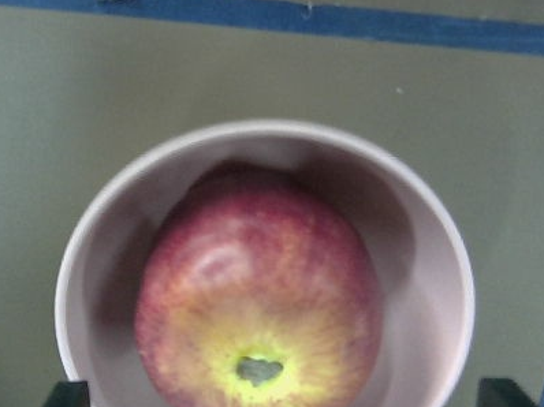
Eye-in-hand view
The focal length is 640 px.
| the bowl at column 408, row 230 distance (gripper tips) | 3.1 inches |
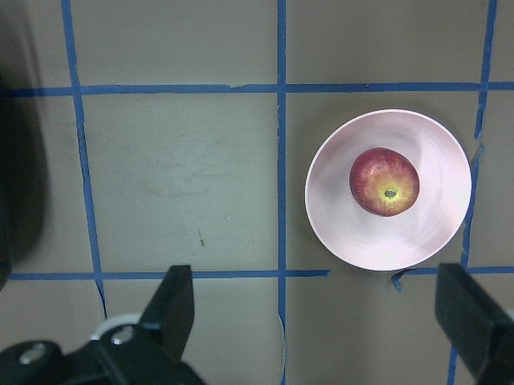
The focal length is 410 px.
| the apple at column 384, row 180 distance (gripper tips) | 11.1 inches |
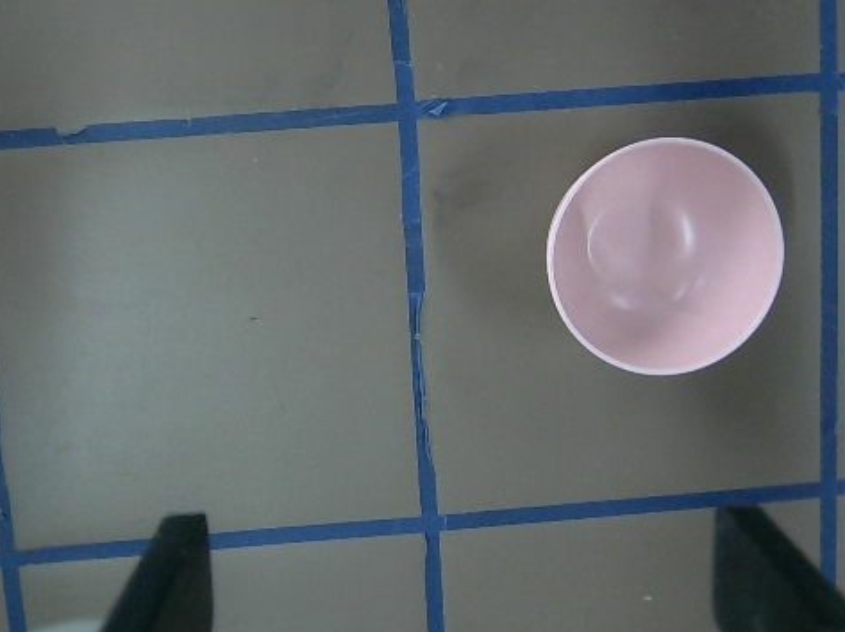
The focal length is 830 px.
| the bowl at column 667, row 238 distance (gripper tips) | 13.2 inches |
